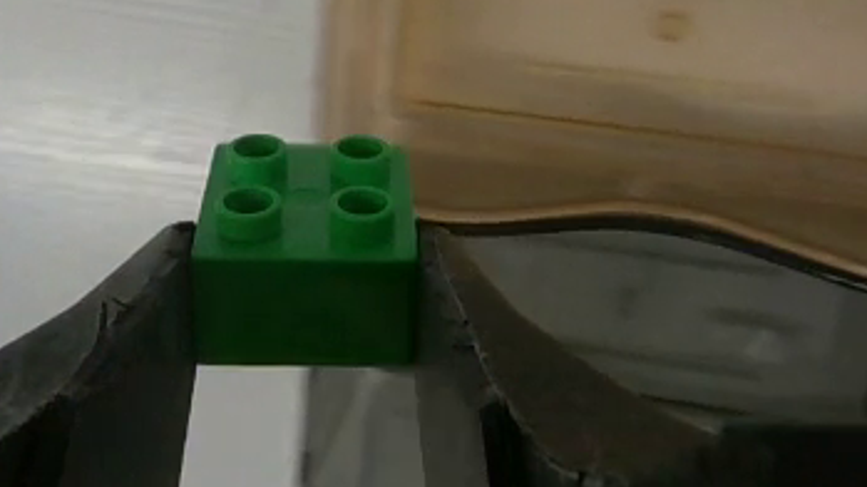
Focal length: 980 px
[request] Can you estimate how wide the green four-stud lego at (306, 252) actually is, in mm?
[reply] I'd say 31 mm.
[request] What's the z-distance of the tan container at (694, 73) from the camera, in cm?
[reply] Somewhere near 26.1 cm.
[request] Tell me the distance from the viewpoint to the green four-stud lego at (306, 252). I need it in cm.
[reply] The green four-stud lego at (306, 252) sits about 13.3 cm away.
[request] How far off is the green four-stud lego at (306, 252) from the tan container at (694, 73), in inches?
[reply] The distance is about 6.5 in.
